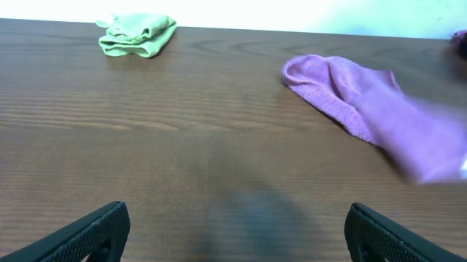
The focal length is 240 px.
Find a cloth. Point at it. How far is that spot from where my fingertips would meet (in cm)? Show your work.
Where the fingertips would meet: pixel (233, 215), depth ≈ 9.5 cm
Cloth: pixel (140, 32), depth ≈ 42.9 cm
Ahead = object depth - fingertip depth = 42.9 - 9.5 = 33.4 cm
Right of the fingertips ≈ -17.2 cm
Down from the fingertips ≈ -21.5 cm
Distance = √(ahead² + right² + down²) = √(33.4² + (-17.2)² + (-21.5)²) = 43.3 cm
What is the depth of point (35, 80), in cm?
37.6
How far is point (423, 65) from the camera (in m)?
0.50
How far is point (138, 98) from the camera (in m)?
0.36
